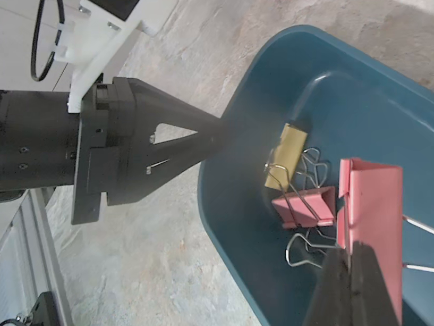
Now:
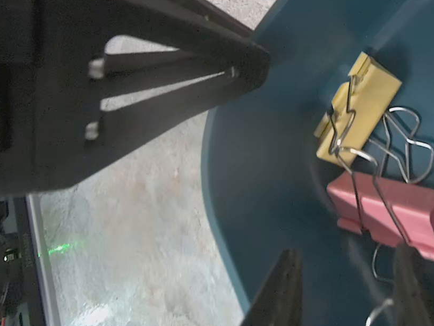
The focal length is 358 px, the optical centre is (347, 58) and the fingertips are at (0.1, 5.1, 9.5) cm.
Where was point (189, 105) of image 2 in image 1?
[192, 157]
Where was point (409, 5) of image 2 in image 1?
[306, 91]
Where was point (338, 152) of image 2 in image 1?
[277, 182]
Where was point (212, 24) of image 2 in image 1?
[198, 117]
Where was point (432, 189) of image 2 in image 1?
[328, 186]
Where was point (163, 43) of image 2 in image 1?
[177, 127]
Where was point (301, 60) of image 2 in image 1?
[252, 132]
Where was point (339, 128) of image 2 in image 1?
[275, 167]
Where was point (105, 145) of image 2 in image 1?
[154, 175]
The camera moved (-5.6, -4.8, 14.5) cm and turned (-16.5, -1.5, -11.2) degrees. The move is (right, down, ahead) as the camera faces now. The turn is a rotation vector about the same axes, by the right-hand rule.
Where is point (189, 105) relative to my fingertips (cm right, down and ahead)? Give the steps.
Same point in image 1: (192, 157)
Lens distortion: small, but non-square pixels can throw off triangulation
Depth by eye ≈ 13.6 cm
Right of the camera ≈ -6.0 cm
Down from the camera ≈ 1.6 cm
From the fingertips = (right, down, depth) − fingertips = (-6.0, 1.6, 13.6) − (0.1, 5.1, 9.5) = (-6.1, -3.5, 4.1) cm
Is that point where the fingertips would close? no
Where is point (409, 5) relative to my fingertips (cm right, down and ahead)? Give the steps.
Same point in image 1: (306, 91)
Lens distortion: small
Without the rotation = (306, 91) rotated by (16.5, 1.5, 11.2) degrees = (319, -20)
Disparity in x = 319 − 409 = -90 px
Pixels from centre = 319 − 347 = -28 px
Depth = (focal length × move right − pixels from centre × move ahead) / disparity = (358 × (-5.6) − (-28) × 14.5) / (-90) = (-2004.8 − (-406)) / (-90) = -1598.8 / (-90) = 17.8 cm
Right of the camera ≈ 3.1 cm
Down from the camera ≈ -2.4 cm
From the fingertips = (right, down, depth) − fingertips = (3.1, -2.4, 17.8) − (0.1, 5.1, 9.5) = (3.0, -7.5, 8.3) cm
Is that point where the fingertips would close? no
